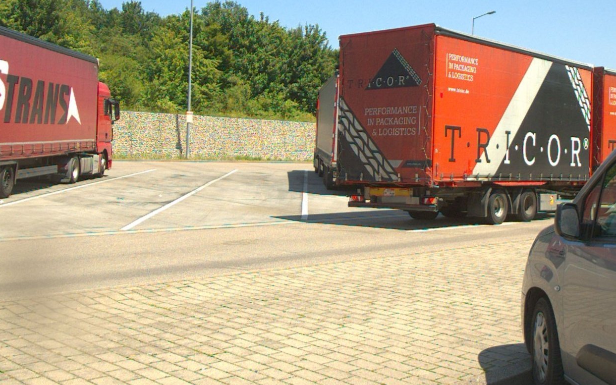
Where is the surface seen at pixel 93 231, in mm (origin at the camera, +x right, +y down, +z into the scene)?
(-4030, 695, 15161)

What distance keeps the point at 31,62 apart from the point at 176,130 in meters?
26.9

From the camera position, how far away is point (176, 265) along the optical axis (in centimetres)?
1052

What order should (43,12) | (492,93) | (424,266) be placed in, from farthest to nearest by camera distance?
1. (43,12)
2. (492,93)
3. (424,266)

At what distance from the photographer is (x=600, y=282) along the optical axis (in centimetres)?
440

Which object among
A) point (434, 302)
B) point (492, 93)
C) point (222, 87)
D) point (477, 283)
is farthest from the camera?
point (222, 87)

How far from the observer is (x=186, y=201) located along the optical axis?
22.0 meters

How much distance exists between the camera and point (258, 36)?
57.0 metres

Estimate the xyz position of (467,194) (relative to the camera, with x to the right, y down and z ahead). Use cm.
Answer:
(365, 5, 1826)

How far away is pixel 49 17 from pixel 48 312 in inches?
1628

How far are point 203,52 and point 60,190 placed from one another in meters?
30.2

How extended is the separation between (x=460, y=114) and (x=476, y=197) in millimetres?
2095

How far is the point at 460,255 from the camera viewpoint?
11277 mm

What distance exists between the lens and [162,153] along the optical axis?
155 feet

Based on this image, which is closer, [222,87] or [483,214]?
[483,214]

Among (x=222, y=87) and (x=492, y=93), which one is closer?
(x=492, y=93)

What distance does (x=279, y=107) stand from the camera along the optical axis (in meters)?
58.0

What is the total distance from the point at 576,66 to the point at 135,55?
36.1m

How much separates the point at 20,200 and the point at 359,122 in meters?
8.90

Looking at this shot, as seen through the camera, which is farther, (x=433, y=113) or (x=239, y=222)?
(x=239, y=222)

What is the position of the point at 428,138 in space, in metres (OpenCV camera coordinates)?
(2.45, -1.05, 16.20)

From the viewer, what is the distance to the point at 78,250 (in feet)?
40.1

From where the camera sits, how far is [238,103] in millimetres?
54823
